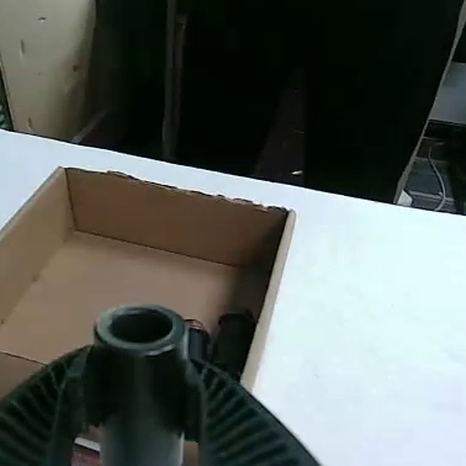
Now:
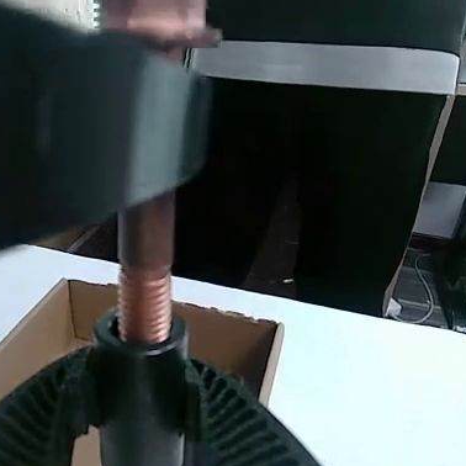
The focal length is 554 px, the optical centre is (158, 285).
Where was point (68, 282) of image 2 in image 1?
[65, 171]
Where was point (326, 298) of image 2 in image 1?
[336, 189]
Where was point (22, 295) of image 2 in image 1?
[19, 186]
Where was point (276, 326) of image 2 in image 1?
[287, 213]
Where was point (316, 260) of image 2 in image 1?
[328, 148]
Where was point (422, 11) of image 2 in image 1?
out of view
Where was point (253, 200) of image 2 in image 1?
[263, 83]
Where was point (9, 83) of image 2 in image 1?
moved
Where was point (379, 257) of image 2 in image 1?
[394, 143]
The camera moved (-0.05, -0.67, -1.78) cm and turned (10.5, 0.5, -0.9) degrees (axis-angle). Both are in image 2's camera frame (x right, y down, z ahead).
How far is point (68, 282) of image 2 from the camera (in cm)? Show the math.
Same point in image 1: (65, 171)
Lens distortion: small
Without the rotation = (65, 171) rotated by (-10.5, -0.5, 0.9) degrees = (63, 273)
Shift in y = 273 - 282 = -9 px, too small to triangulate
Depth ~ 39.2 cm
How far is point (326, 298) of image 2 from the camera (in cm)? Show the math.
Same point in image 1: (336, 189)
Lens distortion: small
Without the rotation = (336, 189) rotated by (-10.5, -0.5, 0.9) degrees = (329, 294)
Shift in y = 294 - 298 = -4 px, too small to triangulate
Depth ~ 96.1 cm
